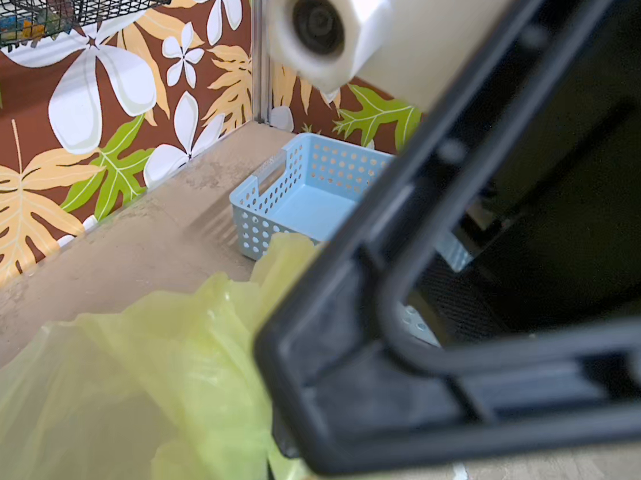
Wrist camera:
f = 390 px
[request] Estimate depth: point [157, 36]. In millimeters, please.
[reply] 561 mm
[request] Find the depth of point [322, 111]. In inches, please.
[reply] 32.7 in
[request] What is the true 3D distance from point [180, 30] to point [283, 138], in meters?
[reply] 0.265 m
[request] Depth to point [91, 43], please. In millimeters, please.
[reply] 463 mm
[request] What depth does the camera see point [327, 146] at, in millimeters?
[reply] 604 mm
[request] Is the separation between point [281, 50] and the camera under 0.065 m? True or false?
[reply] false
